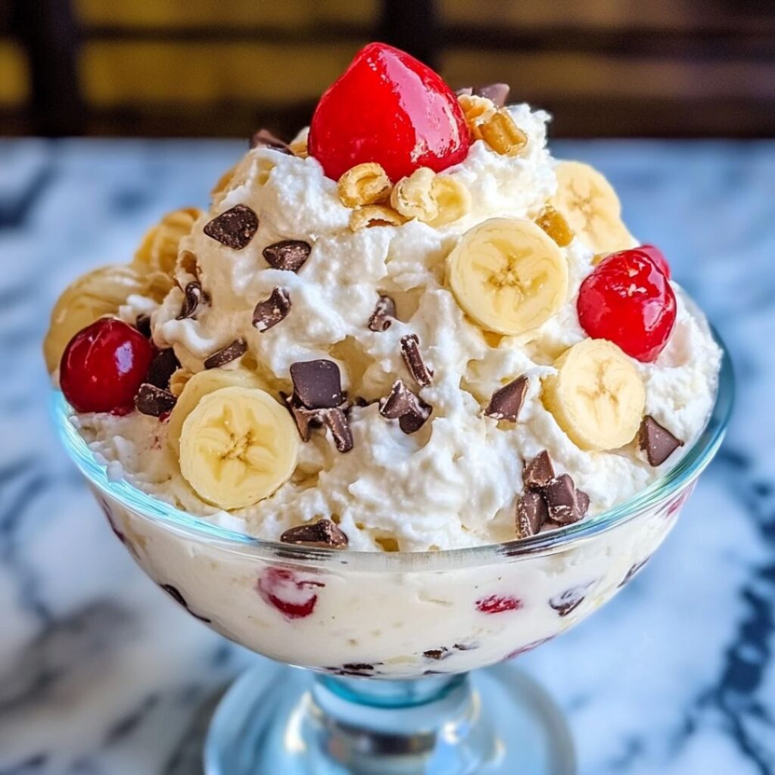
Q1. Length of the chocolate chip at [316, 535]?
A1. about 1.4cm

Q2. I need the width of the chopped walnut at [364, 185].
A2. about 1.2cm

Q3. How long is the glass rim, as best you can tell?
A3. about 13.0cm

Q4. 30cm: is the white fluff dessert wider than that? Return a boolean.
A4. false

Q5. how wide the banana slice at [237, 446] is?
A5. about 2.6cm

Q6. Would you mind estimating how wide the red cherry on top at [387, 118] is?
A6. about 3.0cm

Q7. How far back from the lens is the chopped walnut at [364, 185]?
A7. about 38.6cm

